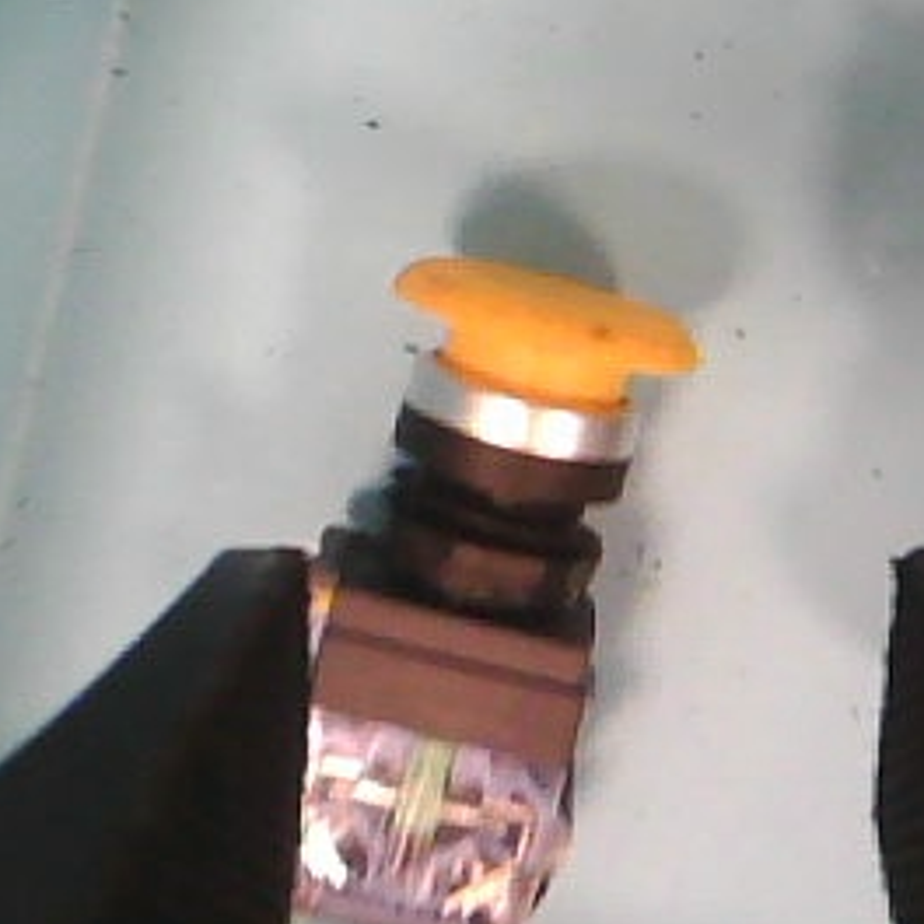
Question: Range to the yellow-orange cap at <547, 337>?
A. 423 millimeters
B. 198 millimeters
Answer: B.

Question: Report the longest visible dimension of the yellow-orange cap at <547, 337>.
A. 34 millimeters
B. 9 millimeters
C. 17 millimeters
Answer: A.

